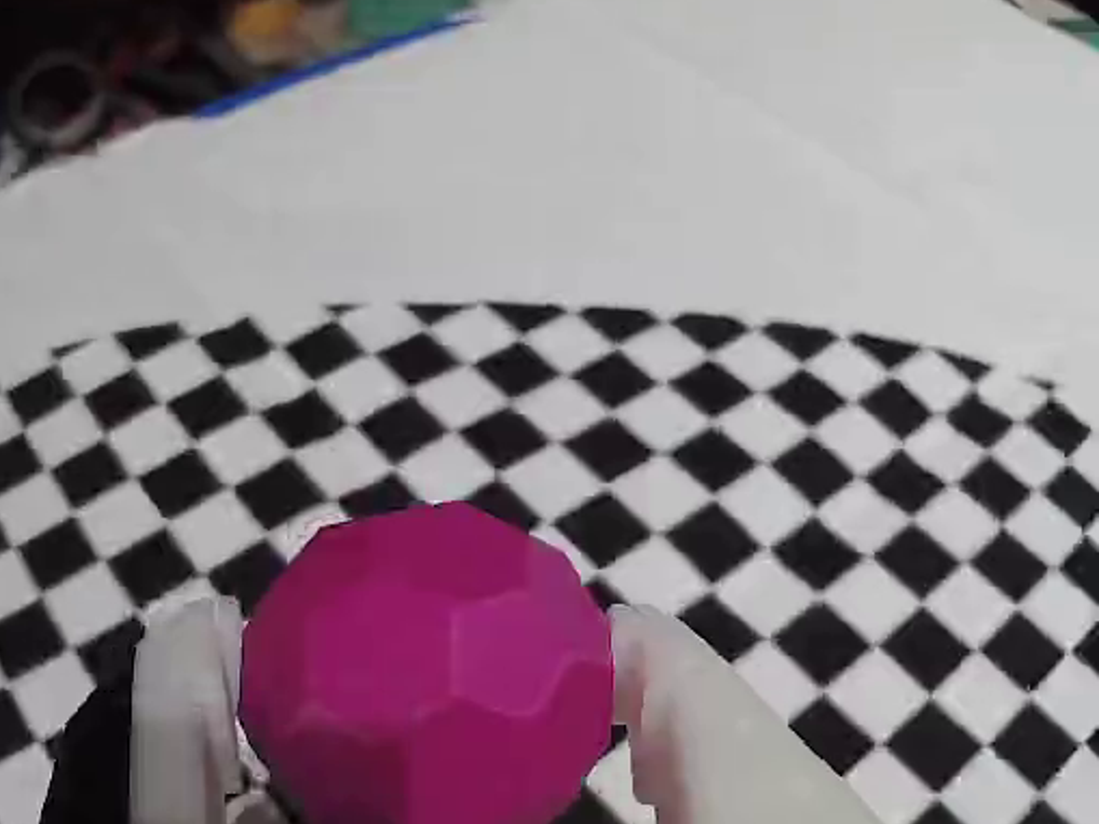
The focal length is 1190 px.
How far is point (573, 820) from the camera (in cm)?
24.9
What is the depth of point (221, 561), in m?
0.297
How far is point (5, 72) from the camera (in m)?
0.905
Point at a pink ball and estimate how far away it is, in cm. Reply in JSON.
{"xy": [426, 676], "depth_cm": 10.3}
